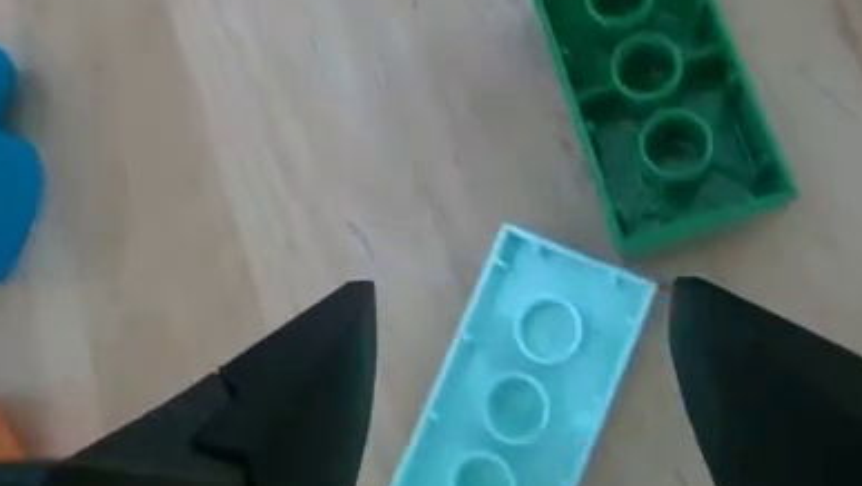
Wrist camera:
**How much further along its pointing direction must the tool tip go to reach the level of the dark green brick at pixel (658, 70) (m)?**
~0.04 metres

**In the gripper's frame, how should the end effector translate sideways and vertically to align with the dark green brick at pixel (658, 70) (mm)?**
30 millimetres right, then 27 millimetres up

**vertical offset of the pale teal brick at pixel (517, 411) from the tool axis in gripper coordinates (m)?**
0.03 metres down

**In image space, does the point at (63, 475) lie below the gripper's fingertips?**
yep

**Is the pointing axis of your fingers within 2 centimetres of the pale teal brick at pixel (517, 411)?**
nope

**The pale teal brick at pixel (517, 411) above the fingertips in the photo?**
nope

